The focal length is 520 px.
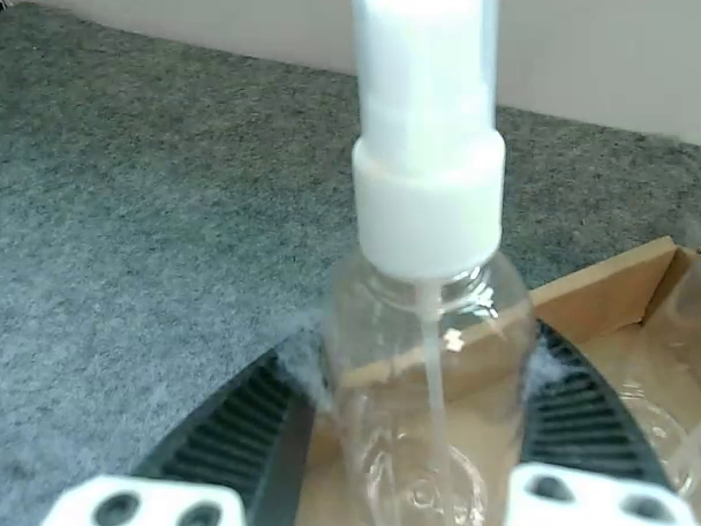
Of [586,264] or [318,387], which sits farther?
[586,264]

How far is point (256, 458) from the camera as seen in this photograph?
91 mm

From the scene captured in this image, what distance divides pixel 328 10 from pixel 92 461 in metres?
0.253

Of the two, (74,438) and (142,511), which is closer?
(142,511)

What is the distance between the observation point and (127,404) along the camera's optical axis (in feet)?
0.641

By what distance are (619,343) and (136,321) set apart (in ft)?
0.636

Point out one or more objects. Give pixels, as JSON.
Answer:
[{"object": "capped bottle", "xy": [429, 330]}]

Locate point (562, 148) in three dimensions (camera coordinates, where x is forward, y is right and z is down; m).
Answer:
(0.282, 0.114, -0.062)

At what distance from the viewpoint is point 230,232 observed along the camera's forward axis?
0.828ft

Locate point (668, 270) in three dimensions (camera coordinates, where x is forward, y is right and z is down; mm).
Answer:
(183, 111, 3)

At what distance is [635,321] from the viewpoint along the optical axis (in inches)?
7.93

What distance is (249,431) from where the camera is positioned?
0.097 meters

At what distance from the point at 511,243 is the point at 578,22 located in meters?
0.111

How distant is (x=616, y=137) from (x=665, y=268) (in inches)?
4.91

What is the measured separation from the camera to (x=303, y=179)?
0.900 ft

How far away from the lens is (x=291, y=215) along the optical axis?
0.258 m

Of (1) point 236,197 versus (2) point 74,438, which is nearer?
(2) point 74,438

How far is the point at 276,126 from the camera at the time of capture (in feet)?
1.005
